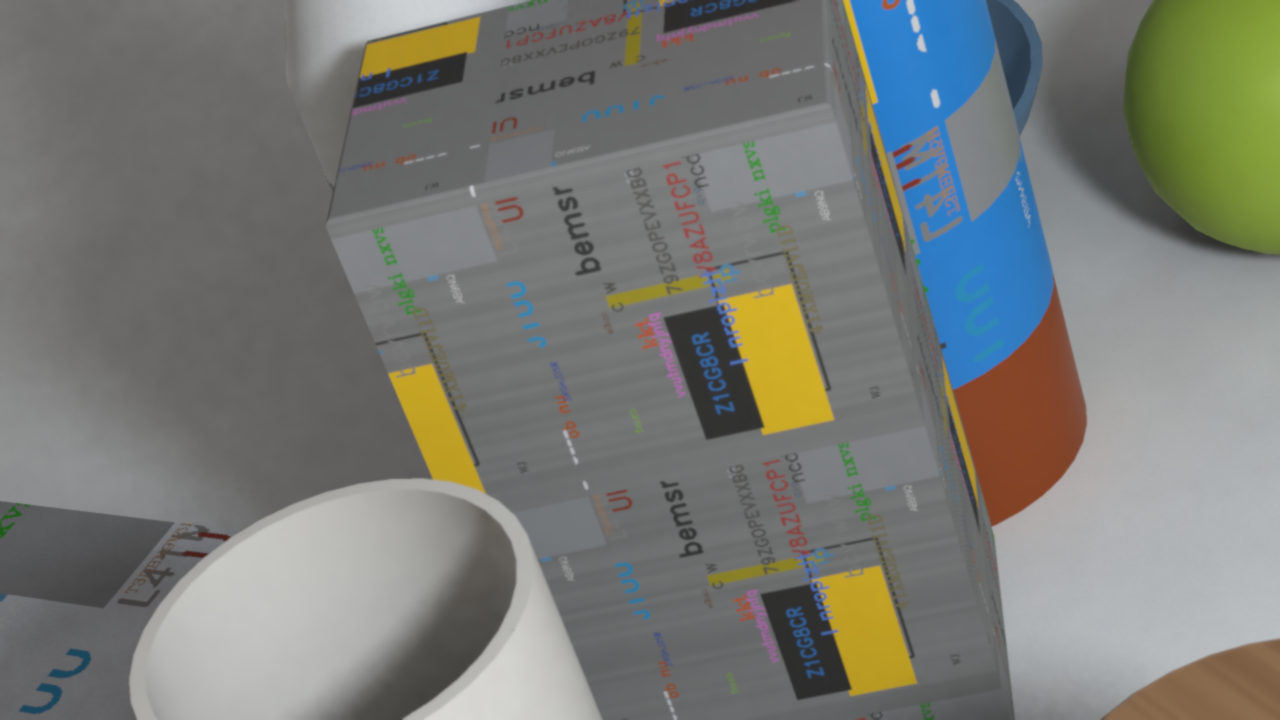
is the point at [13, 277] more distant from the lens than the point at [913, 202]
(Y/N)
Y
Give the depth of the point at [851, 163] relative to the camera. Measure in mm. Tell me briefly.
Roughly 498 millimetres.
Where along the depth axis is the point at [602, 381], counting from the camera in mm? Tell me briefly.
522 millimetres or so.
Need the closer of the point at [1081, 358] and the point at [217, 718] to the camera. Tell me briefly.
The point at [217, 718], by the look of it.
What distance separates the point at [645, 339] from the camera in mm? Tell me briefly.
516 millimetres or so.
How far would I have to move to get from the point at [602, 381] to the point at [1081, 358] in a straight line in mm? Answer in a sentence.
It comes to 187 millimetres.
